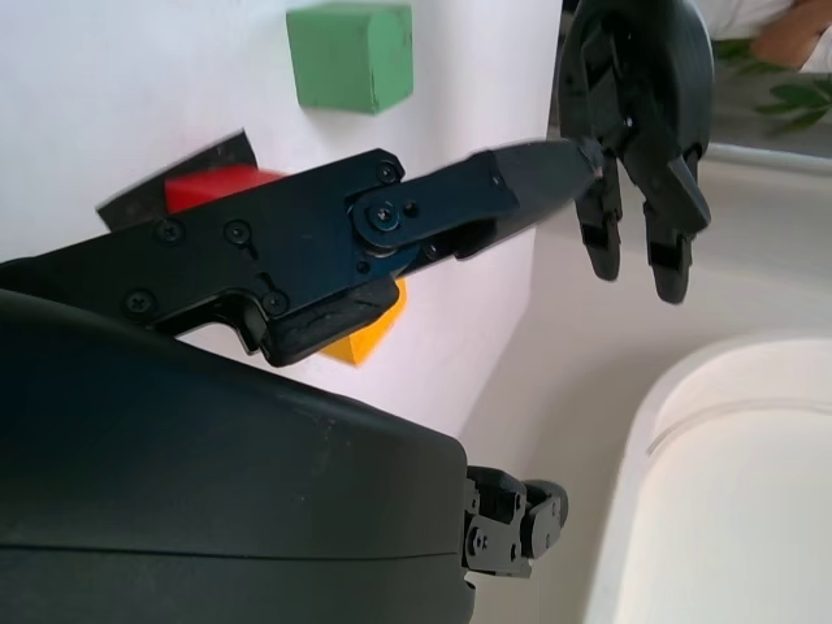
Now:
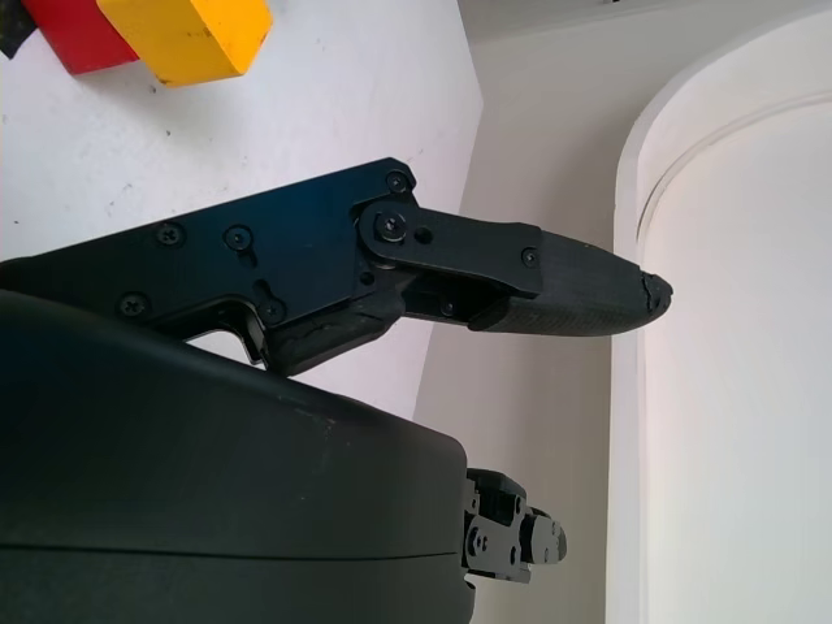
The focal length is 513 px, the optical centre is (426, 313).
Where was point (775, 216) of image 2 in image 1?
[779, 504]
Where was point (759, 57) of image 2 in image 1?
[791, 347]
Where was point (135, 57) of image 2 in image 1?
hidden
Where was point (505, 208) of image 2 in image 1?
[515, 396]
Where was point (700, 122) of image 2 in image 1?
[723, 383]
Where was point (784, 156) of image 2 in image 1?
[797, 444]
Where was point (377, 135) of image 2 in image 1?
[433, 331]
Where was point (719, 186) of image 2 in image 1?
[729, 451]
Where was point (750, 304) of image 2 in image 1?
[740, 595]
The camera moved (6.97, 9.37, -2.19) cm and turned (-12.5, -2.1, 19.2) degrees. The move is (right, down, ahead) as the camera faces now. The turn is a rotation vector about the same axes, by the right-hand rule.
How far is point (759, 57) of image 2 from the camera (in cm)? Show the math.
Match in image 1: (791, 347)
Lens distortion: small
Without the rotation = (791, 347) rotated by (12.5, 2.1, -19.2) degrees = (805, 102)
Disparity in x = 805 - 759 = 46 px
Pixels from centre = 805 - 426 = 379 px
Depth = (focal length · move right - pixels from centre · move ahead) / disparity = (513 · 6.97 - 379 · (-2.19)) / 46 = (3575.61 - (-830.01)) / 46 = 4405.62 / 46 = 95.8 cm
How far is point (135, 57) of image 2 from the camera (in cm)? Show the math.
Match in image 1: hidden, so can't triangulate
Depth by eye ≈ 24.3 cm
